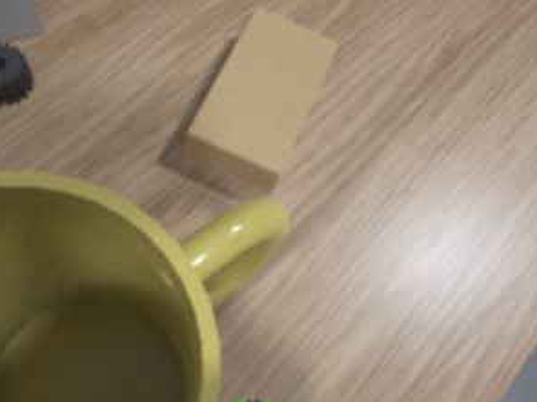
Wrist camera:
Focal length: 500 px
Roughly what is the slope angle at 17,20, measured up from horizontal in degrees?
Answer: 90°
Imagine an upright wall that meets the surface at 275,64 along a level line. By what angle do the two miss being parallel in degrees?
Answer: 90°
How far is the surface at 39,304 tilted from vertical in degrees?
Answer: 1°
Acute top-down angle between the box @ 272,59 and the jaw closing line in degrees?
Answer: 68°
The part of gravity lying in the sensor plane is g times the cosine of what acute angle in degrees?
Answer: 65°
